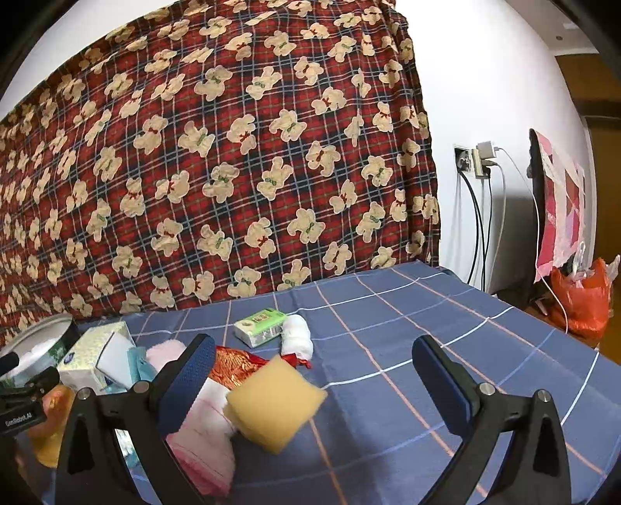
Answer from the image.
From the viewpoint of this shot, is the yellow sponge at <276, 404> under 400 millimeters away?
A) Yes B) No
A
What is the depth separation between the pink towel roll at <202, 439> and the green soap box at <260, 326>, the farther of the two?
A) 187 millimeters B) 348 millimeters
A
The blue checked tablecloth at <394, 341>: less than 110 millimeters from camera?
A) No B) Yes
A
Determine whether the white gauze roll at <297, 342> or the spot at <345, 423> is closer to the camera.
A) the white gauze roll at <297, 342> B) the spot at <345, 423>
B
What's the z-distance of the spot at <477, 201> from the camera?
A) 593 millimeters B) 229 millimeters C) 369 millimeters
A
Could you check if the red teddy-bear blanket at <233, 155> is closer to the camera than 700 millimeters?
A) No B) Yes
B
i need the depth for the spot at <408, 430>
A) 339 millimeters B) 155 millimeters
B
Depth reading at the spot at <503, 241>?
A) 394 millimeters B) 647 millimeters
B
